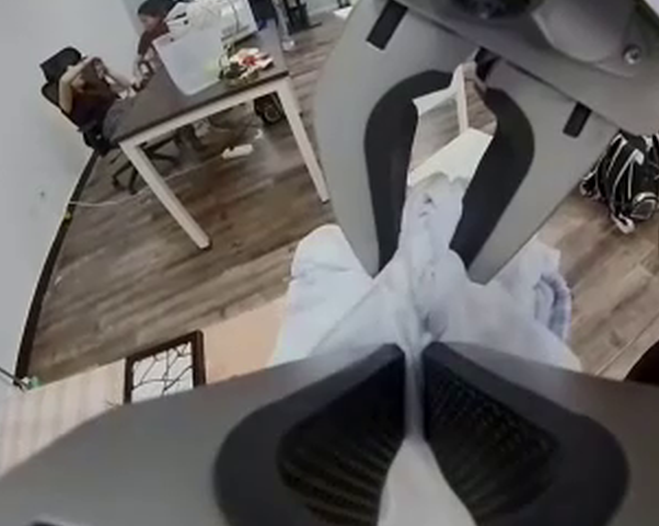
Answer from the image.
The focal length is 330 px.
Prompt: I need to know which is nearer the camera, pixel (594,242) or pixel (465,23).
Response: Pixel (465,23)

Prompt: I need to know which is nearer the camera, pixel (132,187) or pixel (136,139).
Response: Pixel (136,139)

Prompt: I need to know which is nearer the camera, pixel (598,126) or pixel (152,226).
Response: Pixel (598,126)

Prompt: How far would I have to move to get from pixel (149,198) to pixel (136,139) in a straight line?
Response: About 3.7 feet

Prompt: Can you estimate how far pixel (594,242) is from pixel (132,187)?
Response: About 9.4 feet

Prompt: Could you estimate how far pixel (149,198) is from the camera?
Response: About 7.3 feet

Prompt: Give an estimate of the distance between pixel (465,23) and pixel (598,126).
Response: About 0.2 feet

